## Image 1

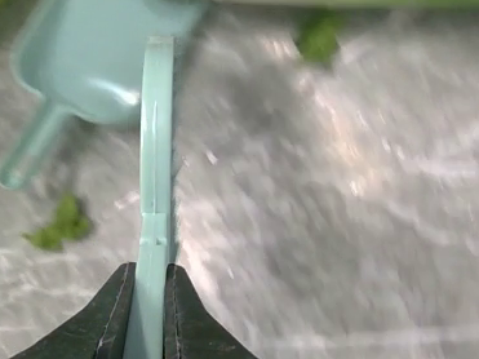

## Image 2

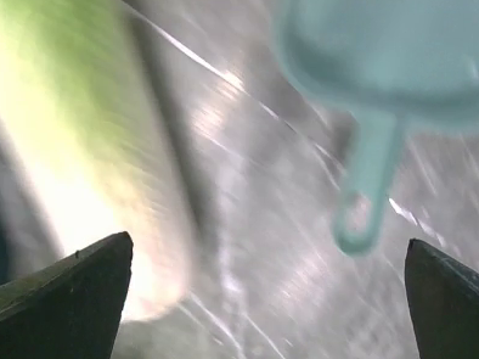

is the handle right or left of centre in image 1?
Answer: left
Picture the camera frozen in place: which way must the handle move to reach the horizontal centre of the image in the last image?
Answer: left
